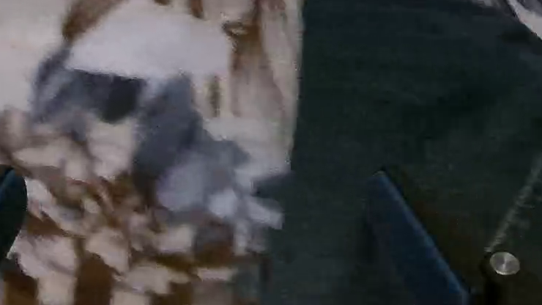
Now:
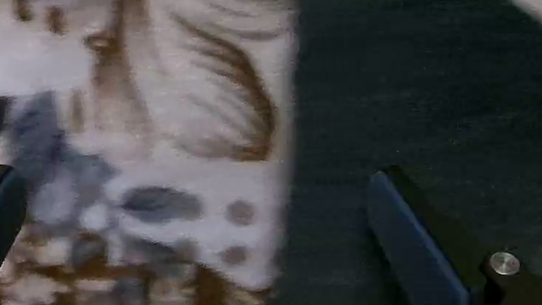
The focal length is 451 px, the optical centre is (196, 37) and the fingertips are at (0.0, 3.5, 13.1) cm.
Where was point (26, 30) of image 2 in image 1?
[163, 13]
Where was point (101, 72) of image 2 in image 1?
[238, 60]
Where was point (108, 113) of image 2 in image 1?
[244, 100]
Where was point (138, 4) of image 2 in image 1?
out of view
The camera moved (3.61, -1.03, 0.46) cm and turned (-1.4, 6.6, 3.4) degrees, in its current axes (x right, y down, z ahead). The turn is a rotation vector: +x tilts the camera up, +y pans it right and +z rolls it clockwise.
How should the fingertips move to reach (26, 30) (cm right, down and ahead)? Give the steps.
In image 1: (163, 13)
Lens distortion: too large to triangulate
Estimated depth ~ 18.2 cm
Right of the camera ~ -7.2 cm
Down from the camera ~ -0.3 cm
From the fingertips = (right, down, depth) - fingertips = (-7.2, -0.3, 18.2) - (0.0, 3.5, 13.1) = (-7.2, -3.8, 5.1) cm
Is that point where the fingertips would close? no
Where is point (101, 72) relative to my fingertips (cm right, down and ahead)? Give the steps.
In image 1: (238, 60)
Lens distortion: small
With the camera's turn undone = (238, 60) rotated by (1.4, -6.6, -3.4) degrees = (187, 48)
Parallax in x = 187 - 101 = 86 px
Pixels from centre = 187 - 196 = -9 px
Depth = (focal length * move right - pixels from centre * move ahead) / parallax = (451 * 3.61 - (-9) * 0.46) / 86 = (1628.11 - (-4.14)) / 86 = 1632.25 / 86 = 19.0 cm
Right of the camera = (x - centre x) * depth / focal length = (101 - 196) * 19.0 / 451 = -4.0 cm
Down from the camera = (y - centre y) * depth / focal length = (72 - 37) * 19.0 / 451 = 1.5 cm
From the fingertips = (right, down, depth) - fingertips = (-4.0, 1.5, 19.0) - (0.0, 3.5, 13.1) = (-4.0, -2.0, 5.9) cm
Is that point where the fingertips would close? no
